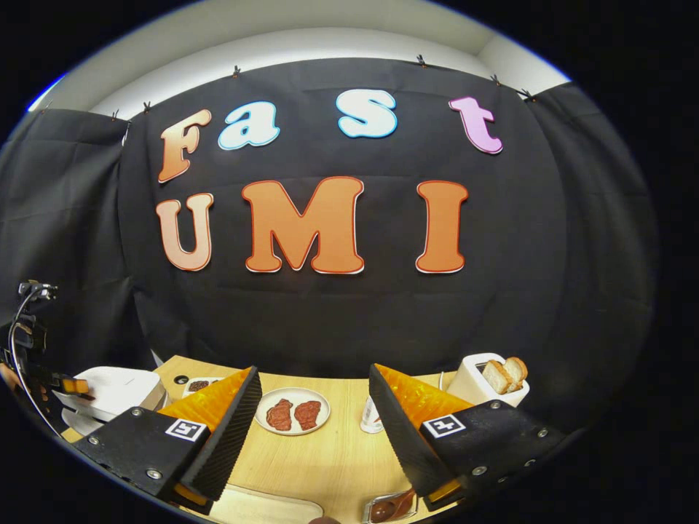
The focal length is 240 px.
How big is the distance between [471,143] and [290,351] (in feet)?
3.300

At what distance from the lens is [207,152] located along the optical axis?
610 mm

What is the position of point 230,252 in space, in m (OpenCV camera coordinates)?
(-0.378, -0.038, 0.675)

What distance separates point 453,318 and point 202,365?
0.906 metres

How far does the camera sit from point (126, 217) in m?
0.647

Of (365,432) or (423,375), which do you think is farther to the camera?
(423,375)

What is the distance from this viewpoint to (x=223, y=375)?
24.37 inches

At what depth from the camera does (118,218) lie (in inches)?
25.32

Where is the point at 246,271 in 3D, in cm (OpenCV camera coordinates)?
(-32.4, 3.2, 68.6)

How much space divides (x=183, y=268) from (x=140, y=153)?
2.126ft

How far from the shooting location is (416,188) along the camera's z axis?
624mm

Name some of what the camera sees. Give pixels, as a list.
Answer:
- cooker (108,393)

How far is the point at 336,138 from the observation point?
60.6cm

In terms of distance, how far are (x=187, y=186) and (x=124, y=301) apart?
0.747 meters

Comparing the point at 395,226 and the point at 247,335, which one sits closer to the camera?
the point at 395,226

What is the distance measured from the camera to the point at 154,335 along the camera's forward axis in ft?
2.540

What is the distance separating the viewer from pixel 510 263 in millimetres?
643

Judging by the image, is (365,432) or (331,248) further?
(331,248)
